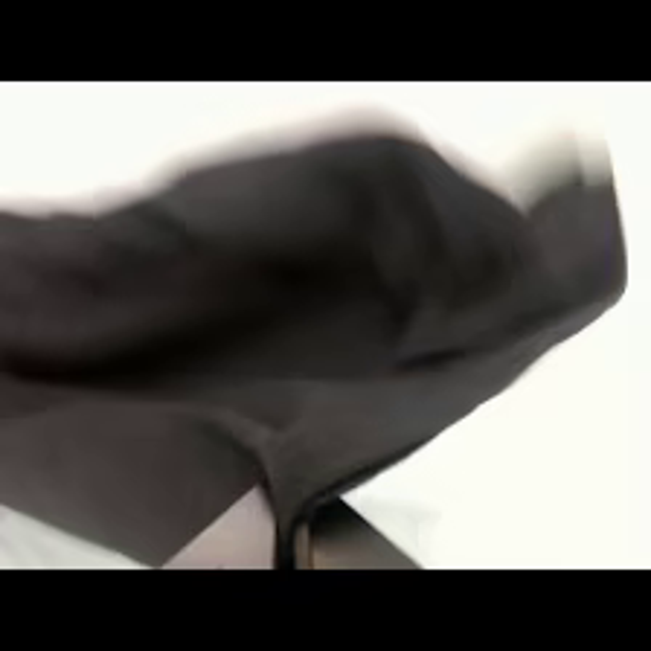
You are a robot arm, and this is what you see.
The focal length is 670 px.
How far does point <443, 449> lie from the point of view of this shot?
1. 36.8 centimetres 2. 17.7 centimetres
1
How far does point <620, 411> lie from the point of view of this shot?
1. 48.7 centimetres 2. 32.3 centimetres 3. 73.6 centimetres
2
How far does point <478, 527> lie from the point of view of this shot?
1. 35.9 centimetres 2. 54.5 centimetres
1
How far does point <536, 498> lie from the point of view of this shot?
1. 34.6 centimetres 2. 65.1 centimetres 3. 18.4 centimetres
1
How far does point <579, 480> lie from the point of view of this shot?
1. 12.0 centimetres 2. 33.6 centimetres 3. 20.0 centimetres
2
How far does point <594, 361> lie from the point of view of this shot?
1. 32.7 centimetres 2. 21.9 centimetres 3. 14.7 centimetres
1
